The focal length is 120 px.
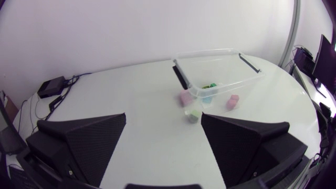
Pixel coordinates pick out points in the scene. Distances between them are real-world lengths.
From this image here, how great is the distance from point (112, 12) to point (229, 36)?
714 mm

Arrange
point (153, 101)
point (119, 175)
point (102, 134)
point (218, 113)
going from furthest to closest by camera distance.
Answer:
point (153, 101)
point (218, 113)
point (119, 175)
point (102, 134)

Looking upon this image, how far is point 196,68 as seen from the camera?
414 mm

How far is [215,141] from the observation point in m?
0.077

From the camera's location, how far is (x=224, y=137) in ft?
0.220

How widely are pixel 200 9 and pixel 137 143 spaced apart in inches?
26.47

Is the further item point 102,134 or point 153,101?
point 153,101

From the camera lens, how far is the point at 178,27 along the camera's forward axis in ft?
1.901

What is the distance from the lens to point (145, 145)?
32.8 cm

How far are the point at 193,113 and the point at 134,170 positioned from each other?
0.260 meters

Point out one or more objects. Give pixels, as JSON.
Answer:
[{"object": "small black box", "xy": [53, 85]}]

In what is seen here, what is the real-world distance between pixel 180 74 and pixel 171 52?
0.404 metres

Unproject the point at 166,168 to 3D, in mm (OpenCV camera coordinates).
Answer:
(8, 228, 271)

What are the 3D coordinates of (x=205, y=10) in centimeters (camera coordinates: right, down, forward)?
(23.1, -40.7, 52.5)

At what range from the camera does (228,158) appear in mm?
59

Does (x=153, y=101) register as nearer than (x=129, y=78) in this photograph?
Yes

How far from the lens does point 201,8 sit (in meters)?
0.515

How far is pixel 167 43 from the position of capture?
0.635m
